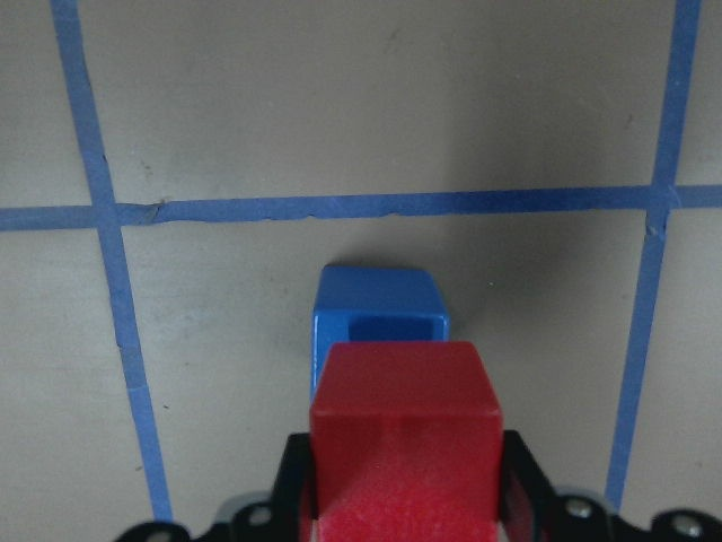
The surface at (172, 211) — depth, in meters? It's roughly 0.22m from the lens.
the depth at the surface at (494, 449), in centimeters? 14cm.
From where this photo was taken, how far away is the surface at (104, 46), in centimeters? Close to 20cm.
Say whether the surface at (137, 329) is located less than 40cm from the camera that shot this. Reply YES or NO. YES
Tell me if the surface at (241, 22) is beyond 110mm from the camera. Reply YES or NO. YES
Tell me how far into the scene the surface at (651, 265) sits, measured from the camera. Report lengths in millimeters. Estimated at 236mm.
